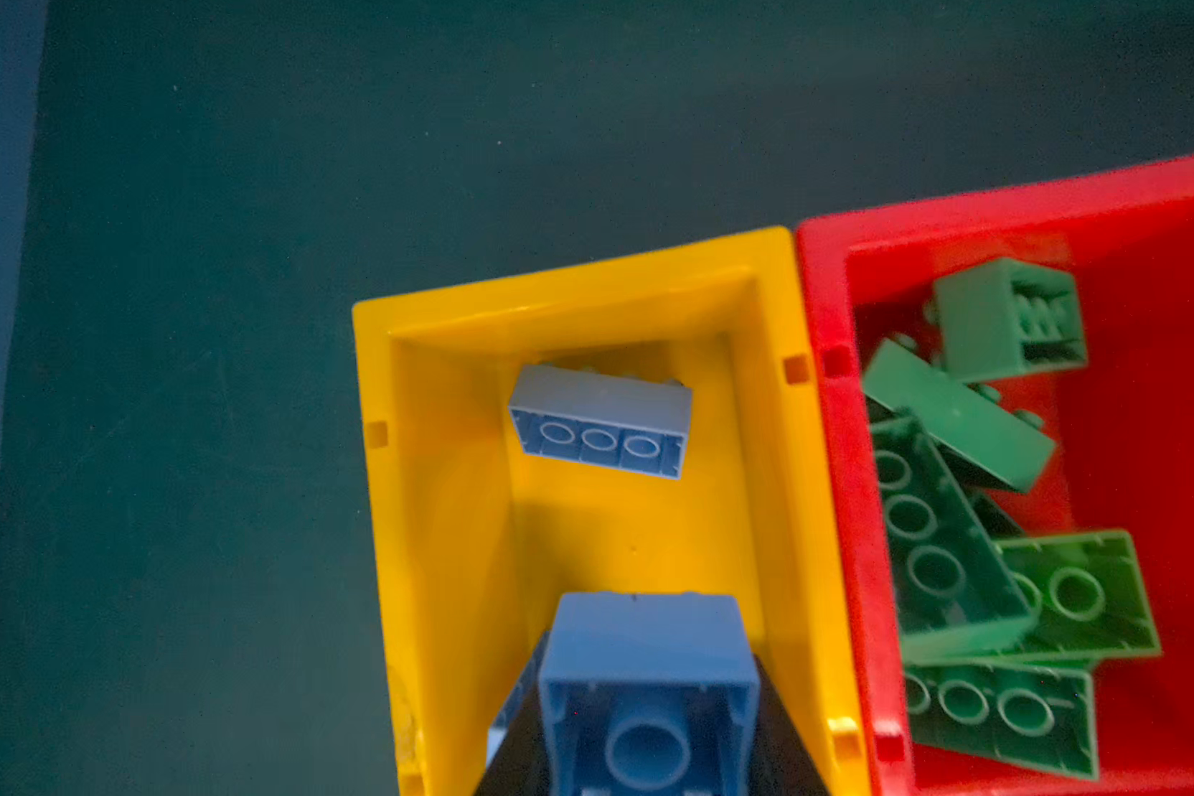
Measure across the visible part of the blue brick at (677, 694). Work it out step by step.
True size ≈ 3.3 cm
Opposite edges: (539, 694), (758, 694)
Size in pixels = 758 - 539 = 219 px
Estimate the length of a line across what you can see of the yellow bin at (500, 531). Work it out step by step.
True size ≈ 12.2 cm
Opposite edges: (377, 572), (832, 510)
Size in pixels = sqrt((832 - 377)^2 + (572 - 510)^2) = 459 px
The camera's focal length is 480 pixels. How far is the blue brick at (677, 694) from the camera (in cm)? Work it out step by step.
Distance from the camera = focal length * true size / size in pixels = 480 * 3.3 / 219 = 7.2 cm
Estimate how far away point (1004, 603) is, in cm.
12.8
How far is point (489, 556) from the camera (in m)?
0.179
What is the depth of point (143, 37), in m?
0.238
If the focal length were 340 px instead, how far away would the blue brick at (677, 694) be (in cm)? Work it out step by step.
Distance from the camera = focal length * true size / size in pixels = 340 * 3.3 / 219 = 5.1 cm
